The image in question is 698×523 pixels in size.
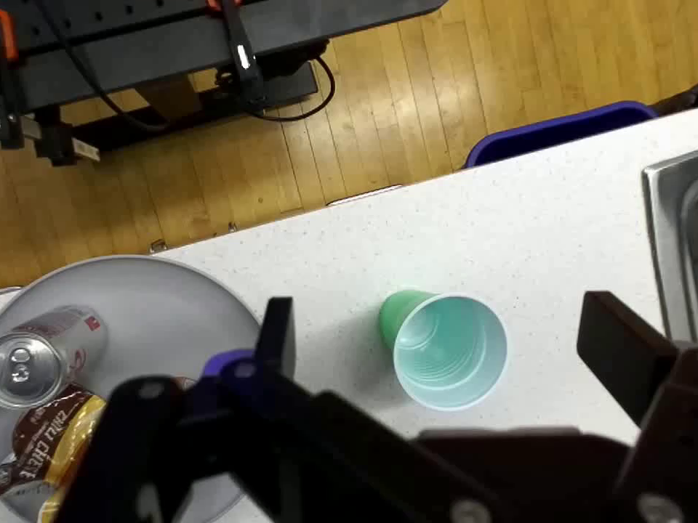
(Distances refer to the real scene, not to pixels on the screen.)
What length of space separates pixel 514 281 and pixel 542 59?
1100mm

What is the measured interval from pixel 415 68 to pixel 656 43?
69.2 centimetres

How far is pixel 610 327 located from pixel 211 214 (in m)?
1.23

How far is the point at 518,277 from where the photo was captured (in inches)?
20.92

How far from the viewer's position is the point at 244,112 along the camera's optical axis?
1.23 metres

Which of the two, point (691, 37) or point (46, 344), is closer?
point (46, 344)

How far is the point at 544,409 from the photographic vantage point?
0.55 meters

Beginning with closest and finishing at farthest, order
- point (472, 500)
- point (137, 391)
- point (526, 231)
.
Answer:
point (472, 500), point (137, 391), point (526, 231)

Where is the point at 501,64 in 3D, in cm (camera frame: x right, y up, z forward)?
(39.8, 51.8, 139.4)

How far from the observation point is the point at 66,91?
44.4 centimetres

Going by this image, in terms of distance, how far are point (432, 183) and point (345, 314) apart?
150mm

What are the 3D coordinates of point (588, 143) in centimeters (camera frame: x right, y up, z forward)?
(23.7, 11.7, 52.9)

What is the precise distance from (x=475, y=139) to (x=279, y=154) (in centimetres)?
51.7

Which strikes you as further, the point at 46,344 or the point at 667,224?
the point at 667,224

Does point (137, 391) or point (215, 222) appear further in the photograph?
point (215, 222)

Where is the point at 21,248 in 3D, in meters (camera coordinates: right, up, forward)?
(-0.770, 0.032, 1.231)

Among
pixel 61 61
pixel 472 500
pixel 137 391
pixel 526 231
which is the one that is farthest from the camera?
pixel 526 231

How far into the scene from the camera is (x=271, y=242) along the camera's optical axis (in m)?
0.48

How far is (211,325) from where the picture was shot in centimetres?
47.8

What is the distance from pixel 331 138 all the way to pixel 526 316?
2.964 ft

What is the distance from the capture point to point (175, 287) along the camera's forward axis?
18.33 inches

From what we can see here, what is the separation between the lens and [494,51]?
1387mm

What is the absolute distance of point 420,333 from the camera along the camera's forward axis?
1.674 feet
